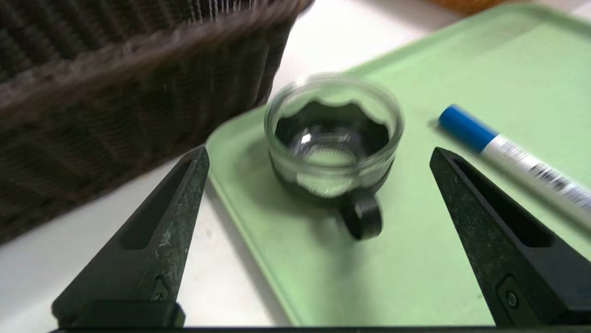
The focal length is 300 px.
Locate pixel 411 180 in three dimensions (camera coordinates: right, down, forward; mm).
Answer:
(79, 11, 196)

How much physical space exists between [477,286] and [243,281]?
125 mm

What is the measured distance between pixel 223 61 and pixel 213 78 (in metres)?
0.015

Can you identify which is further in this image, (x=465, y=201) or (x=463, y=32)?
(x=463, y=32)

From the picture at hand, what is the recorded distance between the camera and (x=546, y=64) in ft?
0.869

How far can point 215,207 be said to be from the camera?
19.5 centimetres

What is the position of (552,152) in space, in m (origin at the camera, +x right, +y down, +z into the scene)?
(0.181, -0.008, 0.205)

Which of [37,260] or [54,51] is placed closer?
[37,260]

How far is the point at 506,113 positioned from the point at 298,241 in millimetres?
193

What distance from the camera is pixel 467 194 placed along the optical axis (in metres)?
0.095

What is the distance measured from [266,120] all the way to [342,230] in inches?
3.08

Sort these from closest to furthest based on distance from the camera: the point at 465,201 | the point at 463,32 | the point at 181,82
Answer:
1. the point at 465,201
2. the point at 181,82
3. the point at 463,32

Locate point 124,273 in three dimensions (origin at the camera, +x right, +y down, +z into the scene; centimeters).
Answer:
(-3.8, 2.4, 6.6)

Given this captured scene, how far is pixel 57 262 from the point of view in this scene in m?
0.176

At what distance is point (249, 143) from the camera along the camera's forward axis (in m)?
0.221

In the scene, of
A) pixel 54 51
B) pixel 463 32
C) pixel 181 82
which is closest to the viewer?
pixel 181 82

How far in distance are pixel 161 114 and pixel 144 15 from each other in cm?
16.3

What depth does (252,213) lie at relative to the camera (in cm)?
18.7

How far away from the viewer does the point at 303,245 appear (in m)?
0.173

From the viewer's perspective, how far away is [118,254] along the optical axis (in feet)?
0.231

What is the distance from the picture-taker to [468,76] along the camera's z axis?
26.0cm

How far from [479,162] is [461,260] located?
7.6 centimetres
